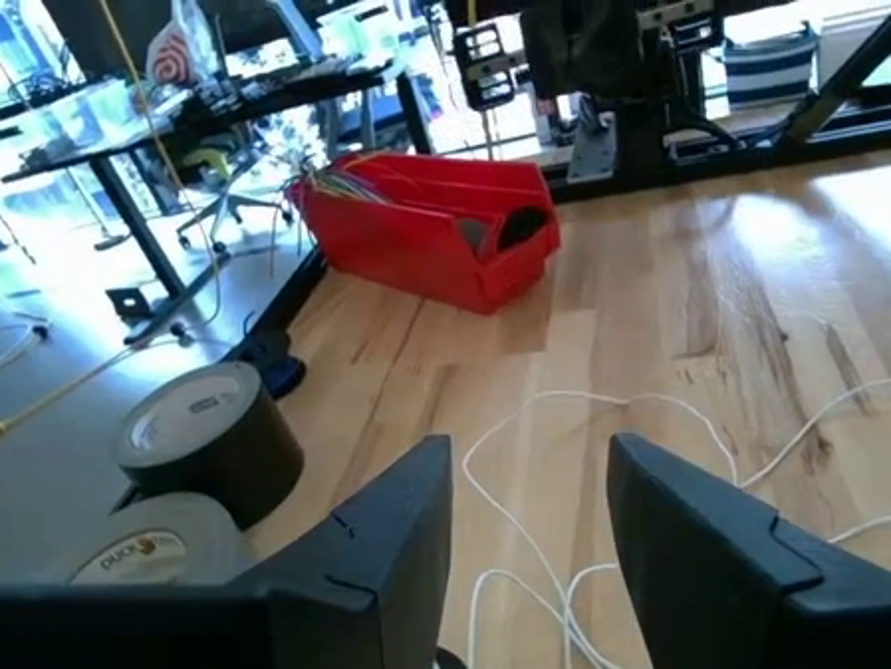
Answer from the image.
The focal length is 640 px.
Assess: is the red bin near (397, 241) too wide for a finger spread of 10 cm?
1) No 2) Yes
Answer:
2) Yes
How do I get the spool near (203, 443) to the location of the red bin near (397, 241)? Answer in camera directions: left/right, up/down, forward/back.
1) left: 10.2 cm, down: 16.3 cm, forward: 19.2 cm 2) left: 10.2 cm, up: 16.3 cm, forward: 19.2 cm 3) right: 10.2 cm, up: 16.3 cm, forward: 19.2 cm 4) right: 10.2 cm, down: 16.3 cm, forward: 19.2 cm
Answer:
3) right: 10.2 cm, up: 16.3 cm, forward: 19.2 cm
